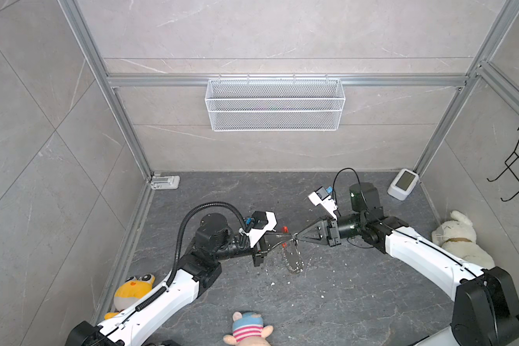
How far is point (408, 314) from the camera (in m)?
0.857
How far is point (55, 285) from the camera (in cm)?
74.0
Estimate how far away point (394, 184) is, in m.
1.137
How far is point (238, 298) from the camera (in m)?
0.886
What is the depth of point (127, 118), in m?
1.053
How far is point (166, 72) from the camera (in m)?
0.929
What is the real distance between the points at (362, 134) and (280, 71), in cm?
42.1
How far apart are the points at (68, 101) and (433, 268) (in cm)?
99.3
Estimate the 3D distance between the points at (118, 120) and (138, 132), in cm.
9.8
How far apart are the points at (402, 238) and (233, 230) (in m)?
0.355
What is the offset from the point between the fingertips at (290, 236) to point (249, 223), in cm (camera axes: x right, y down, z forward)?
-9.2, -4.4, -11.5
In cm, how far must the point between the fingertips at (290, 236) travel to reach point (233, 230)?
15.8
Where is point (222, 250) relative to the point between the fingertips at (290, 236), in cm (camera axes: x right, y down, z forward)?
-15.5, 1.9, -7.2
